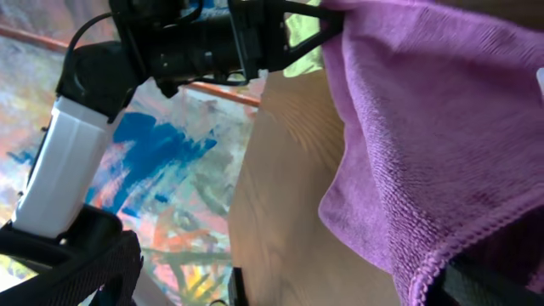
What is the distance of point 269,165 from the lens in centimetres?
68.5

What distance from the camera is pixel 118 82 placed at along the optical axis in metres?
0.27

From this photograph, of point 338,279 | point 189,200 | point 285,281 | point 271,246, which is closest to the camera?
point 338,279

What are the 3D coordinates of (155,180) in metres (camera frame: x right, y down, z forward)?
(-0.514, 0.130, 1.247)

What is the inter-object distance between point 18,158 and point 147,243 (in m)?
0.64

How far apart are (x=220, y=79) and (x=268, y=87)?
0.61 meters

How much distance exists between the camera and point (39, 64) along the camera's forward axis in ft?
3.38

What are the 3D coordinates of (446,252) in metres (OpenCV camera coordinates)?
(0.049, 0.028, 0.076)

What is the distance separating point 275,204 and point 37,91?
42.53 inches

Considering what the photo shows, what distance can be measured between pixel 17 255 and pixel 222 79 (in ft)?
0.99

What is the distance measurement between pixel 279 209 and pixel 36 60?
110.7cm

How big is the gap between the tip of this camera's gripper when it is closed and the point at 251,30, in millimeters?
204

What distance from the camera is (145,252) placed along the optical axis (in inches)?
53.09

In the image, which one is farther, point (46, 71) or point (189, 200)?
point (189, 200)

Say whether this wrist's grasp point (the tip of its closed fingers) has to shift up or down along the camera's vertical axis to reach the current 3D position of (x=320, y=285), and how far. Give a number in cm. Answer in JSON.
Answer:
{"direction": "down", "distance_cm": 13.6}

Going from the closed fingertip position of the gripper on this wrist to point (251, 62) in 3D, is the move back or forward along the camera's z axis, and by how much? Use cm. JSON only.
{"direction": "forward", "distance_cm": 15.7}

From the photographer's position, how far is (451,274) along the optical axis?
2.80 inches

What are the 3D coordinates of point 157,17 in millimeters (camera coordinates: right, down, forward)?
(-105, -127, 258)

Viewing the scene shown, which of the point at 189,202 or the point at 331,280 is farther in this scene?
the point at 189,202

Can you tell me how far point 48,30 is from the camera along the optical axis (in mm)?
1007

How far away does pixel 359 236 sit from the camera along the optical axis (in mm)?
289

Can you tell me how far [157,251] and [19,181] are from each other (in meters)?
0.65

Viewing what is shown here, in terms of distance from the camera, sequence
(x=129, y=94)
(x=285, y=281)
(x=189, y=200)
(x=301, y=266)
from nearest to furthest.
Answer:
1. (x=129, y=94)
2. (x=301, y=266)
3. (x=285, y=281)
4. (x=189, y=200)

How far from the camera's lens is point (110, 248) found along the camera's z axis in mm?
79

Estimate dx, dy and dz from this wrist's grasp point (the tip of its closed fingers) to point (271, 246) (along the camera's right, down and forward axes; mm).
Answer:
(4, 152, 451)

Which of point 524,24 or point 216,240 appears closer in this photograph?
point 524,24

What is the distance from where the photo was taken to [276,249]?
0.52 m
